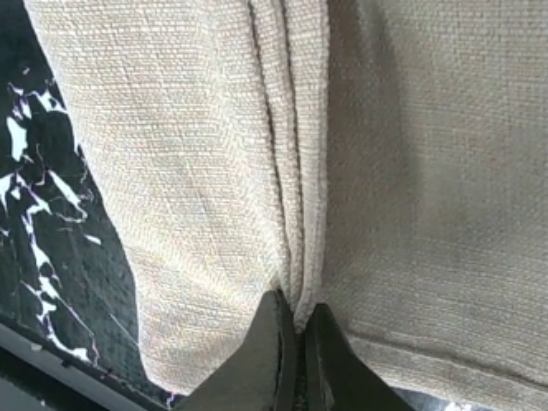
Q1. In this image, which is closer: the surface at column 213, row 89 or the surface at column 33, row 246?
A1. The surface at column 213, row 89 is nearer.

Q2. In this image, which is closer: the surface at column 101, row 380 or the surface at column 268, row 124?
A2. The surface at column 268, row 124 is nearer.

Q3. Between the surface at column 213, row 89 and the surface at column 497, row 269, how far is it?
A3. It's about 6.7cm.

